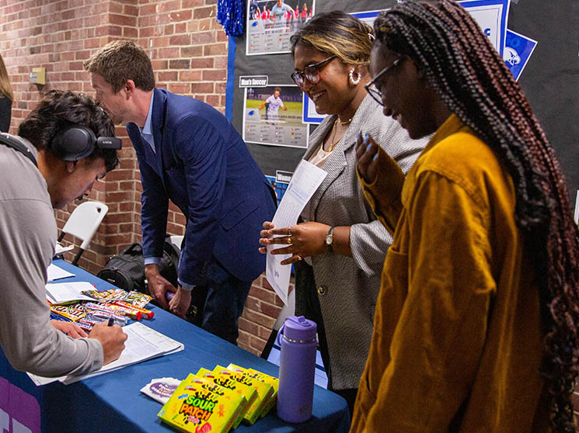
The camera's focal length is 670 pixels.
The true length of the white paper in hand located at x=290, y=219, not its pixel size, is 1 foot.
